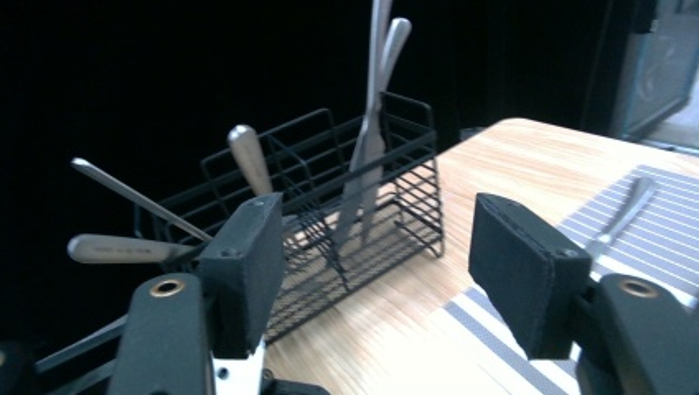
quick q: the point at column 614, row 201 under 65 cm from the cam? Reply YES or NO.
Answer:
YES
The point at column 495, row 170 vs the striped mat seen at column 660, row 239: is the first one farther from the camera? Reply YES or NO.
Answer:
YES
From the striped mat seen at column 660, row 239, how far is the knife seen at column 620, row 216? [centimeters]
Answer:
Straight line: 3.5 cm.
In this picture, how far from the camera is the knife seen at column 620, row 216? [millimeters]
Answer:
Approximately 323 mm.
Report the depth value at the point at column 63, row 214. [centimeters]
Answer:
Around 90.8 cm.
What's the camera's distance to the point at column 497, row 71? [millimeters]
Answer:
Its depth is about 1327 mm.
